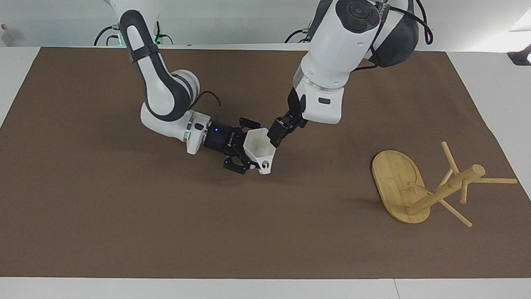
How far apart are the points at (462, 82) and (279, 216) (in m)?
0.870
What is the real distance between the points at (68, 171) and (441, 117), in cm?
120.0
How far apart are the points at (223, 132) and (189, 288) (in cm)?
38.1
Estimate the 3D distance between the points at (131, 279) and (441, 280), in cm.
75.9
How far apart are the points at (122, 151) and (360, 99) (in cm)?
80.4
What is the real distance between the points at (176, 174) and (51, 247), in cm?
35.7
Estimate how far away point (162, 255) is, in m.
0.808
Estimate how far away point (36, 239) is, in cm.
82.5
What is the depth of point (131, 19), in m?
0.696
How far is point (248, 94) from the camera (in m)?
1.118
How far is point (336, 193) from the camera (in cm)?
91.4
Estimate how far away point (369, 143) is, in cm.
100.9
